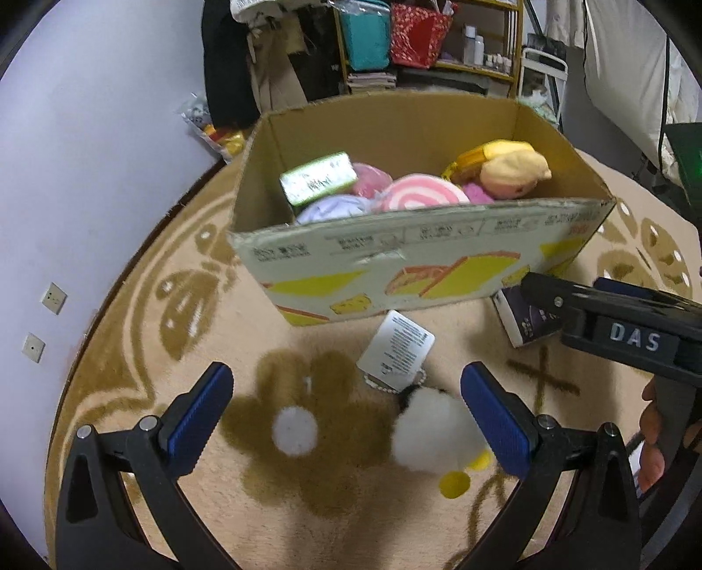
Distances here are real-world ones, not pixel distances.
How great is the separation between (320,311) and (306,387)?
56 mm

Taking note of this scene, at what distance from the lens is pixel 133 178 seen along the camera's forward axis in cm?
72.6

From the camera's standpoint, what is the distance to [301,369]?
7.39 inches

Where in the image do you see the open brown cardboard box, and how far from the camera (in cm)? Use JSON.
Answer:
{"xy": [421, 272], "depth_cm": 15.5}

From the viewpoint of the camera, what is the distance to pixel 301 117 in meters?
0.191

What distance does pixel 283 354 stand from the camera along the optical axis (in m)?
0.195

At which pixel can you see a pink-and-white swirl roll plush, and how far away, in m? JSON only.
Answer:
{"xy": [421, 197], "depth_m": 0.168}

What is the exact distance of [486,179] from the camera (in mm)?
183

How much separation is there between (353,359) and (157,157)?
1.120 metres

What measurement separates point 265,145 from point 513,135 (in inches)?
9.41

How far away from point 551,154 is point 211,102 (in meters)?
1.078

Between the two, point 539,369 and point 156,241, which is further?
point 156,241

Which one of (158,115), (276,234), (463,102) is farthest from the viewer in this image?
(158,115)

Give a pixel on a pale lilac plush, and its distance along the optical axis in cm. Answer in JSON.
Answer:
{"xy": [334, 208], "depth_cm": 14.7}

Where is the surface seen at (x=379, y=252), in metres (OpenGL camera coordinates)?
(0.016, 0.017, -0.133)

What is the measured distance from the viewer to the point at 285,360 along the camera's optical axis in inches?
7.58

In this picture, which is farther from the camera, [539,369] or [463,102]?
[463,102]

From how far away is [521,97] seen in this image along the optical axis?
688mm

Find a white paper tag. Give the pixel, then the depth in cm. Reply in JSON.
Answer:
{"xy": [397, 351], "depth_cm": 18.6}

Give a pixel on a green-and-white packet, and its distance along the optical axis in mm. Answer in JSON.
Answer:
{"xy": [318, 182], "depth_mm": 185}

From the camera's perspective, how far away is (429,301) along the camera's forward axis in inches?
7.60

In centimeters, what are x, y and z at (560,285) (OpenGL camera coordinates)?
(11.4, 0.1, -11.2)
